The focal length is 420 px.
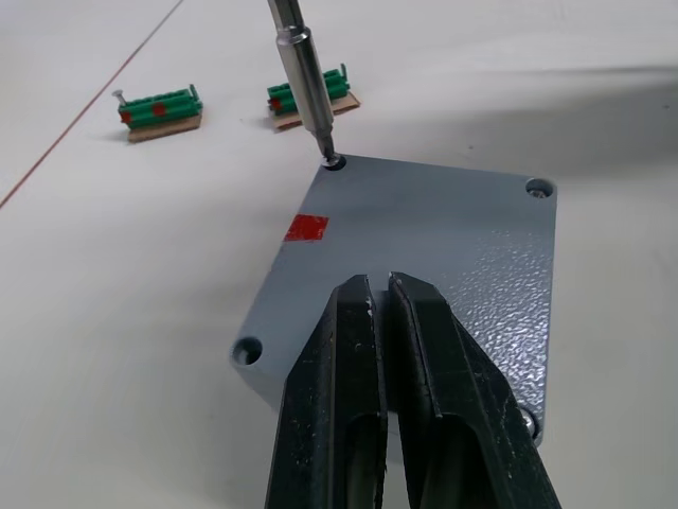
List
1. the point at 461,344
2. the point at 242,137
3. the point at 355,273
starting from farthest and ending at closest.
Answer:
the point at 242,137 > the point at 355,273 > the point at 461,344

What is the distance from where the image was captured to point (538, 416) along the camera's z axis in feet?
0.272

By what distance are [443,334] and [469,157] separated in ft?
0.533

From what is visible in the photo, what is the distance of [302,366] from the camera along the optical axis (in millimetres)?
68

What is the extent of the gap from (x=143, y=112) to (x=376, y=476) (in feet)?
0.832

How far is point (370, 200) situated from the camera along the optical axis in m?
0.121

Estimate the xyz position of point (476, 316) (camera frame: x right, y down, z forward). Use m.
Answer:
(0.032, 0.014, 0.098)

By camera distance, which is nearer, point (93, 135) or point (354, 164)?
point (354, 164)

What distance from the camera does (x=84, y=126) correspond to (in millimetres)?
285

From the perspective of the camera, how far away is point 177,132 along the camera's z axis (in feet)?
0.853

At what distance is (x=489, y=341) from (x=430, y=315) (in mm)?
27

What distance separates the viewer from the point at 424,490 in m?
0.064

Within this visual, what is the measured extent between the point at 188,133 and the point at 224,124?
0.023 m

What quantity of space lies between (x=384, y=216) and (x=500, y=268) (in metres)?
0.034

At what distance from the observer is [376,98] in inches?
10.30

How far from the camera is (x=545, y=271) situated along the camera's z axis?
0.104 metres

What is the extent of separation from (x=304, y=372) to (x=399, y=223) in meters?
0.060

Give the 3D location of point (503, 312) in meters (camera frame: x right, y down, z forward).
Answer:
(0.039, 0.013, 0.099)

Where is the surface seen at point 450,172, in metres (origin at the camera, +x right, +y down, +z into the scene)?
(0.034, -0.025, 0.126)

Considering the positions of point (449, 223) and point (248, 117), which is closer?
point (449, 223)

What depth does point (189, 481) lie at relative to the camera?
0.438 ft

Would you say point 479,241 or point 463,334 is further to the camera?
point 479,241

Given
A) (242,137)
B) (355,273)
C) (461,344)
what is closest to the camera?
(461,344)
